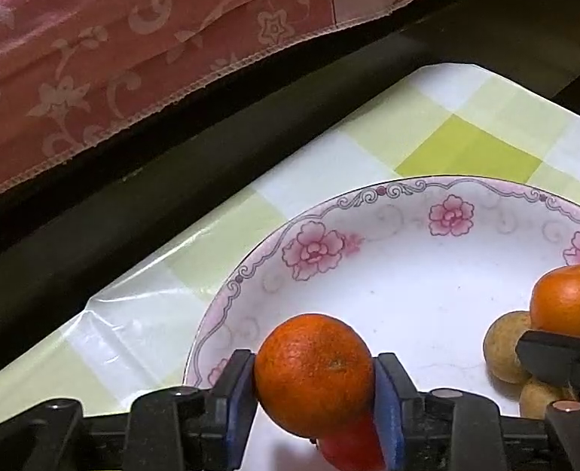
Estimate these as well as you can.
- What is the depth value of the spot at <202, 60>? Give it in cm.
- around 23.4 centimetres
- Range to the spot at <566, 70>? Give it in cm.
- around 46.7 centimetres
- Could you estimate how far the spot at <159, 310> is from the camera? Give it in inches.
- around 9.0 inches
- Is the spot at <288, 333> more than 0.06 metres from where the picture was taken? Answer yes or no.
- yes
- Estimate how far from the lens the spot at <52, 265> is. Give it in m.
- around 0.224 metres
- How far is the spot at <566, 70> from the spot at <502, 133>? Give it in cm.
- around 26.1 centimetres
